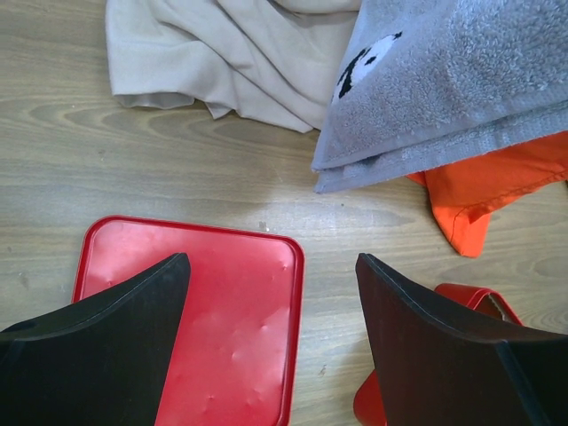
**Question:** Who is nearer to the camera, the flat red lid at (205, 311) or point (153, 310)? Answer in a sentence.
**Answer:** Point (153, 310) is closer to the camera.

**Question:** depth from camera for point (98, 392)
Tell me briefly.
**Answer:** Somewhere near 7.9 centimeters.

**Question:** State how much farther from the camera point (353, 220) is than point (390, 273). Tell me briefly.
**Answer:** Just about 24.4 centimeters.

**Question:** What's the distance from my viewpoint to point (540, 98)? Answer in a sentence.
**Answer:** I'd say 10.9 centimeters.

